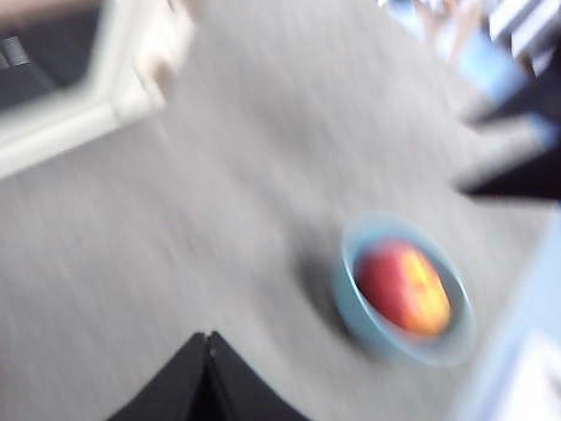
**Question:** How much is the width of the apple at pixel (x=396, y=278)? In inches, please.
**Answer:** Approximately 2.4 inches.

